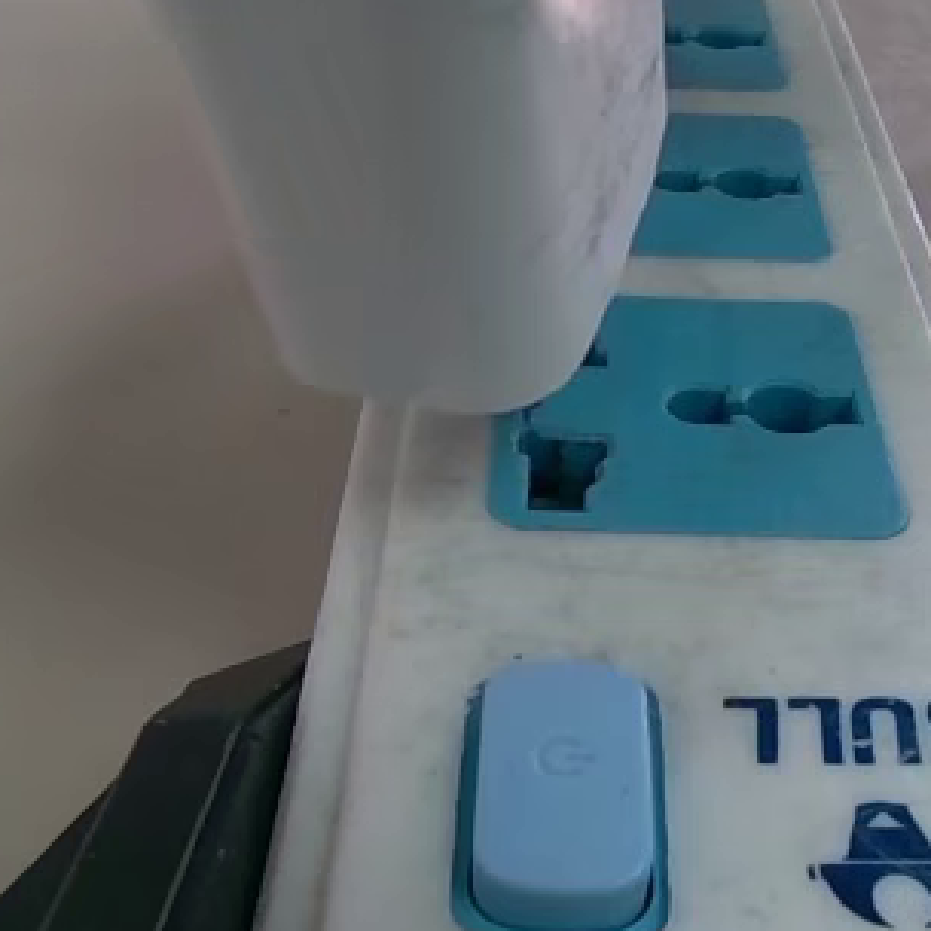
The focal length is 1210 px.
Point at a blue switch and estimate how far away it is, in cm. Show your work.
Pixel: (563, 822)
Endpoints: (462, 805), (660, 805)
Size in pixels = 660 − 462 = 198 px
Physical size ≈ 1.2 cm
Distance from the camera = focal length × physical size / size in pixels = 1210 × 1.2 / 198 = 7.3 cm
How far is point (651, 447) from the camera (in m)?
0.102
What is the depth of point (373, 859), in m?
0.073
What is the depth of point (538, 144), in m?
0.069
